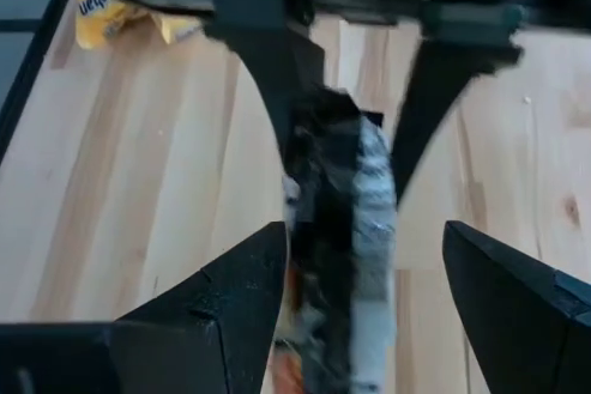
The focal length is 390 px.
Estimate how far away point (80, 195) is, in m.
0.299
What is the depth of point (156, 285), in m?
0.269
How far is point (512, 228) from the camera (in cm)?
27.1
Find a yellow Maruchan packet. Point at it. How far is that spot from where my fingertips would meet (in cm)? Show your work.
Where the fingertips would meet: pixel (374, 244), depth ~ 10.9 cm
Yellow Maruchan packet: pixel (103, 14), depth ~ 33.3 cm
Ahead = object depth - fingertip depth = 33.3 - 10.9 = 22.4 cm
Right of the fingertips ~ -21.2 cm
Down from the fingertips ~ -15.9 cm
Straight-line distance = sqrt(ahead**2 + right**2 + down**2) = sqrt(22.4**2 + (-21.2)**2 + (-15.9)**2) = 34.7 cm
